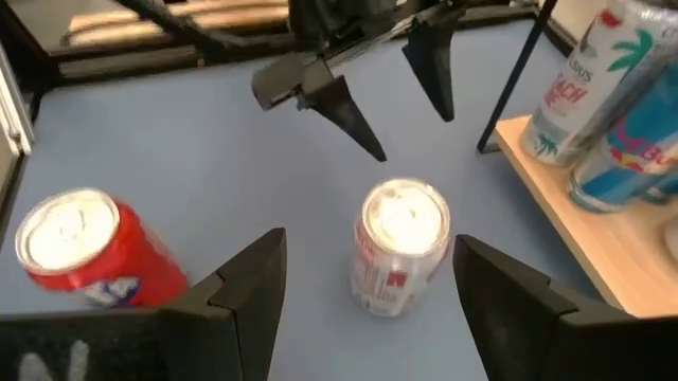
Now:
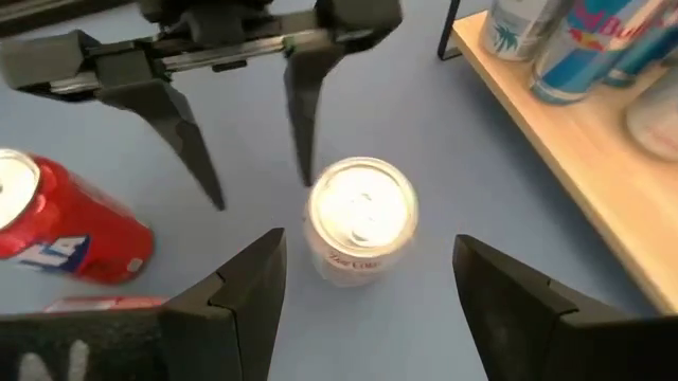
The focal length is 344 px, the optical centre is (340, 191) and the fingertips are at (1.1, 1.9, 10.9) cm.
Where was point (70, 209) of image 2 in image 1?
[134, 253]
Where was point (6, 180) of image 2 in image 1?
[90, 219]
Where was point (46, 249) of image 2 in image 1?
[106, 288]
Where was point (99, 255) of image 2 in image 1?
[143, 298]
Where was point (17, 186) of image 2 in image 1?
[97, 226]
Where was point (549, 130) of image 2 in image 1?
[582, 231]
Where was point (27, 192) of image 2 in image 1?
[105, 233]
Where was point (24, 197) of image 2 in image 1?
[103, 238]
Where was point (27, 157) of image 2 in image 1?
[112, 201]
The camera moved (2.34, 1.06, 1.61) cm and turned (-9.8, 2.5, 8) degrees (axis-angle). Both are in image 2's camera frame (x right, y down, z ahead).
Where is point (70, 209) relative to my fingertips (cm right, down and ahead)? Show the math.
In image 1: (134, 253)
Lens distortion: small
With the camera's turn undone = (134, 253) rotated by (9.8, -2.5, -8) degrees = (125, 224)
Parallax in x = 125 - 70 = 55 px
Pixels from centre = 125 - 340 = -215 px
Depth = (focal length * move right - pixels from centre * move ahead) / parallax = (344 * 2.34 - (-215) * 1.61) / 55 = (804.96 - (-346.15)) / 55 = 1151.11 / 55 = 20.9 cm
Right of the camera: about -16.6 cm
Down from the camera: about 1.1 cm
From the fingertips = (right, down, depth) - fingertips = (-16.6, 1.1, 20.9) - (1.1, 1.9, 10.9) = (-17.7, -0.8, 10.0) cm
Between the fingers? no
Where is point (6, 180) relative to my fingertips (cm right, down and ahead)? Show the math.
In image 1: (90, 219)
Lens distortion: small
With the camera's turn undone = (90, 219) rotated by (9.8, -2.5, -8) degrees = (71, 197)
Parallax in x = 71 - 6 = 65 px
Pixels from centre = 71 - 340 = -269 px
Depth = (focal length * move right - pixels from centre * move ahead) / parallax = (344 * 2.34 - (-269) * 1.61) / 65 = (804.96 - (-433.09)) / 65 = 1238.05 / 65 = 19.0 cm
Right of the camera: about -18.7 cm
Down from the camera: about -0.6 cm
From the fingertips = (right, down, depth) - fingertips = (-18.7, -0.6, 19.0) - (1.1, 1.9, 10.9) = (-19.8, -2.5, 8.1) cm
Between the fingers? no
